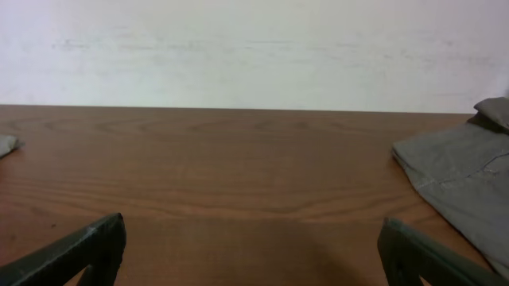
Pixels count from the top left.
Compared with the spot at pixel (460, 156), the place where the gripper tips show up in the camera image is lower.
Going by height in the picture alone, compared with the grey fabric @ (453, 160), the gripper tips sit lower.
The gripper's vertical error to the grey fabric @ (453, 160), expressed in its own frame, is 11.2 cm down.
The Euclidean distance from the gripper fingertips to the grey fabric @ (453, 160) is 41.6 cm.
